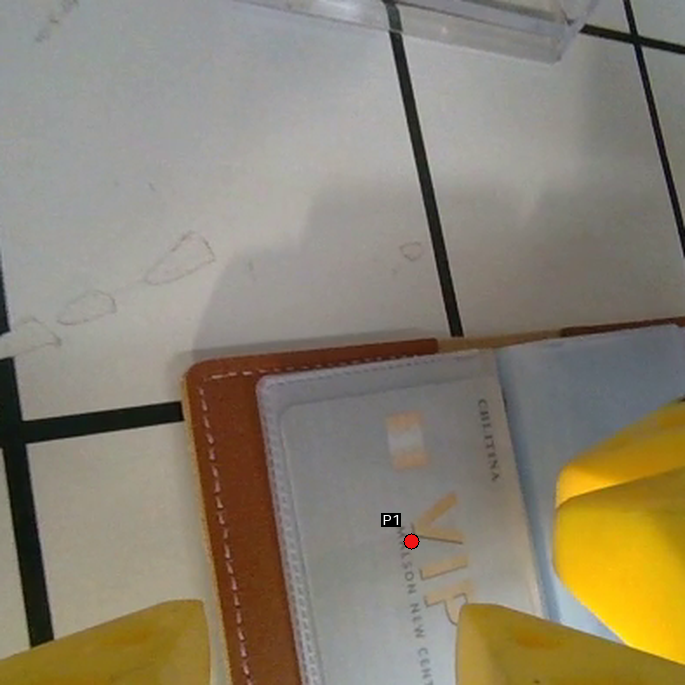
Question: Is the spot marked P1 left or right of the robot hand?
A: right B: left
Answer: A

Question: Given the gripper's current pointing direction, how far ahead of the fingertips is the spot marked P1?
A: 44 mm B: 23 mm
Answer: A

